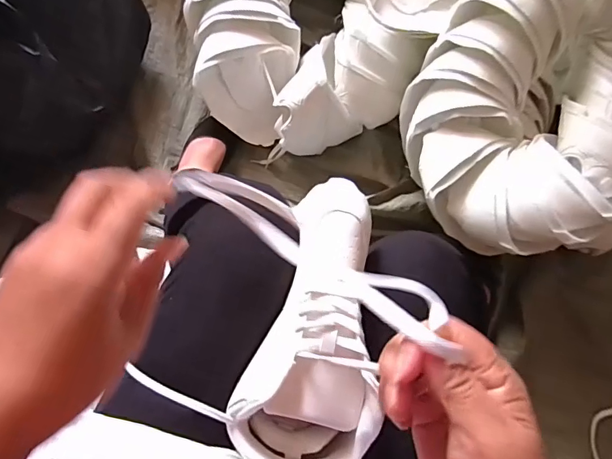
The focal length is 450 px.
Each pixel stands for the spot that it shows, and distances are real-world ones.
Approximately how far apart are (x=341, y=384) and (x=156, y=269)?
0.175 meters

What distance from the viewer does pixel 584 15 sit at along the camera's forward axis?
0.702m

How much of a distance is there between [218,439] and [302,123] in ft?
1.786

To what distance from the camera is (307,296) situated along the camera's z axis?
361 mm

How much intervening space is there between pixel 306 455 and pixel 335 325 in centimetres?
10.6

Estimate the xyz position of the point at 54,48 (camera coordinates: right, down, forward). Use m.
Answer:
(-0.391, -0.281, 0.654)

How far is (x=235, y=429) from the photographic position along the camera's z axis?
0.357m

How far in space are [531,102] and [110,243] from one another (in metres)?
0.786

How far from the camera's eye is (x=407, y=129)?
78.1 cm

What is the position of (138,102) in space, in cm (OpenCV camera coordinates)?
(-34.2, -26.1, 87.6)

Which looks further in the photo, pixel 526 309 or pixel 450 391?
pixel 526 309

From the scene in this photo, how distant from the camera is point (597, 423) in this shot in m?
0.862

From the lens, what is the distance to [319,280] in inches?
14.19

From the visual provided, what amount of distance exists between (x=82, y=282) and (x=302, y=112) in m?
0.603

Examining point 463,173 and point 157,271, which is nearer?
point 157,271

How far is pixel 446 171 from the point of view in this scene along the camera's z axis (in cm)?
70.7

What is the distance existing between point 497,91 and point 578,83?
0.173 m

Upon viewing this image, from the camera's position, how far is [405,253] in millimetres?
418

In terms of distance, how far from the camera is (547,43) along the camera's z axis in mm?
701

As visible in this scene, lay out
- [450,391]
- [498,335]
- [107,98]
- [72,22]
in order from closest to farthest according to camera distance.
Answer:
[450,391] < [72,22] < [107,98] < [498,335]

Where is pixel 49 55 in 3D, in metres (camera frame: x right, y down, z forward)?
(-0.395, -0.268, 0.649)

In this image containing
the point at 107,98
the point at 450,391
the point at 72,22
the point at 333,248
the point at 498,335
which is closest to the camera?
the point at 450,391

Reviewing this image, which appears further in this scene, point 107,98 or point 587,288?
point 587,288
